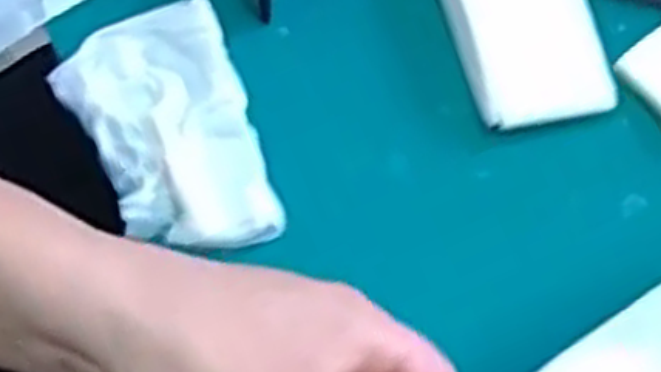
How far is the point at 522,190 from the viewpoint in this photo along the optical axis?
43.8 cm

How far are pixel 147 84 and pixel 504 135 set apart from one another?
140 millimetres

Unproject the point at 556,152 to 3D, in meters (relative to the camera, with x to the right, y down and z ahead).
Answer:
(0.087, -0.013, 0.439)

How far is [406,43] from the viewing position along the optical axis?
452 mm

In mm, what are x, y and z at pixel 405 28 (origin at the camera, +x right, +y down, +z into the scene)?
(30, -63, 453)

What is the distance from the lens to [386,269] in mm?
437

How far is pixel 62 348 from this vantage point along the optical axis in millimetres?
308

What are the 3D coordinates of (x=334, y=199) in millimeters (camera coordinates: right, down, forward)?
(2, 5, 440)

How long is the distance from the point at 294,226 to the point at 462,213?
0.212ft

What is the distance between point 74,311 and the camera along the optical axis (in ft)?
0.992

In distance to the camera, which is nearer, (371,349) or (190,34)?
(371,349)

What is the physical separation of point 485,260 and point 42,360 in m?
0.183

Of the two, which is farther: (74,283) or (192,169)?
(192,169)

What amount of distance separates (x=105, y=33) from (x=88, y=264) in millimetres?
160

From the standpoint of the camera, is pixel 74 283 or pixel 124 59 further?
pixel 124 59

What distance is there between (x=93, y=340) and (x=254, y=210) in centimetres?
13.2

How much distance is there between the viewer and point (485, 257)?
0.436m

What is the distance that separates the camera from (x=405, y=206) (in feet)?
1.443

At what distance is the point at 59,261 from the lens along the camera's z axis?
30.6 centimetres

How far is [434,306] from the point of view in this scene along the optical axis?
0.434 meters

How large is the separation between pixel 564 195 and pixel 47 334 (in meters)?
0.212
